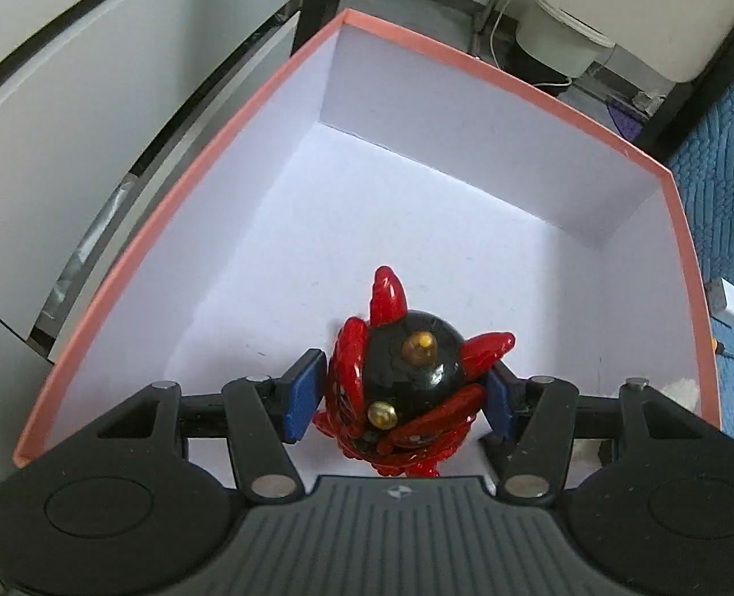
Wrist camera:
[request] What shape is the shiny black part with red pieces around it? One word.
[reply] Round
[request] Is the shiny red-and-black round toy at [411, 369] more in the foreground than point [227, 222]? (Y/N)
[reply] Y
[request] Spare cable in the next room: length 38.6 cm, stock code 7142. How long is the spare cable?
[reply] The spare cable is 38.6 cm long.
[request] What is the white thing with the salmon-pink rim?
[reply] It is an open box.
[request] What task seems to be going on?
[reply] Picking up or placing a toy
